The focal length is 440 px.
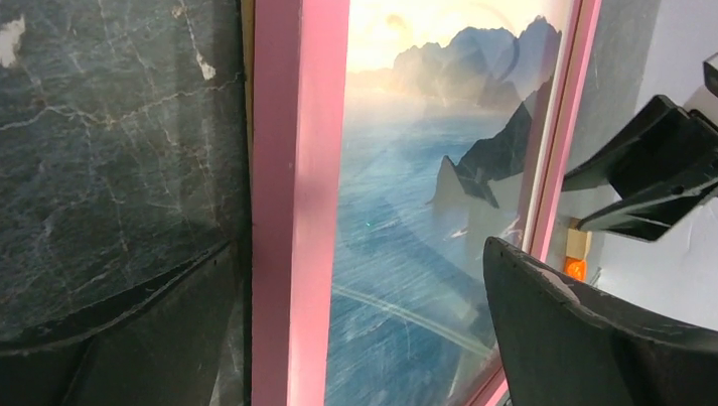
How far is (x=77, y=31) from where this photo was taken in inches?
3.99

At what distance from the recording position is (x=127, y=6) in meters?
0.11

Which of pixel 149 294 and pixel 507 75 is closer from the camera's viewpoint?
pixel 149 294

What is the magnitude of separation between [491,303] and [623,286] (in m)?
0.93

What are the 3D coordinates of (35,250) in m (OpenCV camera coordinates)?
(-0.079, 0.012, 0.107)

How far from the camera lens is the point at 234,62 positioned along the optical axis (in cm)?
13.5

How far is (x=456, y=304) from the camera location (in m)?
0.32

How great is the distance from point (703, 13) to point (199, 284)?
0.93m

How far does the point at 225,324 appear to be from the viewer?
0.14 meters

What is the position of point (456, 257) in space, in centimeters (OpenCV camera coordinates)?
(6.6, 3.7, 29.6)

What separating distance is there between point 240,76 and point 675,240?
94.1 cm

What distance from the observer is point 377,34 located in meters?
0.18

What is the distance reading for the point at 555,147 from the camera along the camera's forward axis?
0.40m

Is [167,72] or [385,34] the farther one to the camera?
[385,34]

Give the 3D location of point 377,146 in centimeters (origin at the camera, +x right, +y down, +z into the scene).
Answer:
(0.8, -2.6, 19.7)

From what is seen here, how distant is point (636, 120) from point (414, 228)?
283 mm

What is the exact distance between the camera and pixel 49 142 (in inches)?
4.06

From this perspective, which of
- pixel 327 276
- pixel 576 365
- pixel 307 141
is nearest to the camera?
pixel 576 365

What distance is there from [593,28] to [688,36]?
0.53m

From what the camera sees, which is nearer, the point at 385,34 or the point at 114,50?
the point at 114,50

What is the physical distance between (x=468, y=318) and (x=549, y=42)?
0.22 meters

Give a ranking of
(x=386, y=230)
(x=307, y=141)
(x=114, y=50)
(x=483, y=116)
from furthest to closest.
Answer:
(x=483, y=116) > (x=386, y=230) > (x=307, y=141) > (x=114, y=50)

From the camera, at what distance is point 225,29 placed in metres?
0.13
